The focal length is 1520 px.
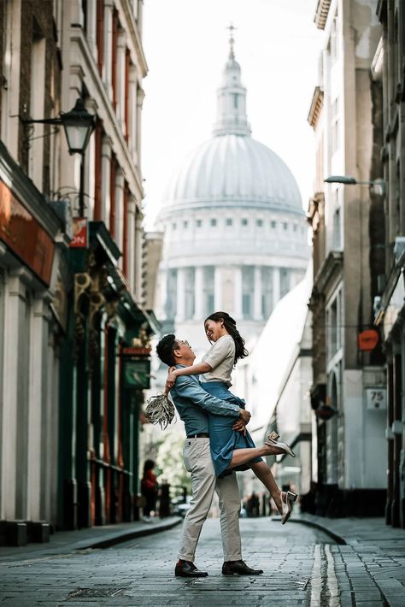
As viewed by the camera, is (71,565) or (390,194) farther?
(390,194)

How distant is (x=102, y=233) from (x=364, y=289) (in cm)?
1926

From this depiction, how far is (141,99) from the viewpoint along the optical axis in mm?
46031

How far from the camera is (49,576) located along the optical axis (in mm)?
11070

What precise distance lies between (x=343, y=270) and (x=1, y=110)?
29641mm

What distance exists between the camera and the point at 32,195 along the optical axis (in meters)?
20.1

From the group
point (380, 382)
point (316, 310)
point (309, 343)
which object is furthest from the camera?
point (309, 343)

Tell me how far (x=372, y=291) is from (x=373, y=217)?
2399 millimetres

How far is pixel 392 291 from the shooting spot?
98.2 ft

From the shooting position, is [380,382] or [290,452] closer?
[290,452]

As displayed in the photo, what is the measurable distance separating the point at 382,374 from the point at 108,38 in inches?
650

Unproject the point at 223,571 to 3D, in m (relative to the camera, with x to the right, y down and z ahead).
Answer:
(0.15, 1.95, 11.05)

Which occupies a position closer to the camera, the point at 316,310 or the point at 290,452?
the point at 290,452

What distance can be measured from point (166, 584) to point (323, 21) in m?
49.3

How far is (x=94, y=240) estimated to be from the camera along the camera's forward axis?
30.0 metres

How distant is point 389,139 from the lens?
34.4 meters

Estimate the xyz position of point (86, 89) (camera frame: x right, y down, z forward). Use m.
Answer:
(-2.37, -4.39, 31.19)

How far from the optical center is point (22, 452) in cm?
2072

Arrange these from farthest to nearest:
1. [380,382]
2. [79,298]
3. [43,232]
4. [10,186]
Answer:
[380,382] > [79,298] > [43,232] > [10,186]

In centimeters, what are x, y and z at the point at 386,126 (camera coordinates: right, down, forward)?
(431, -415, 3559)

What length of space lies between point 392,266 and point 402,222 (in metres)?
0.99

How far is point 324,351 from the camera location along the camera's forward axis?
2288 inches

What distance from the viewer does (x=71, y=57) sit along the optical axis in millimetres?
28844
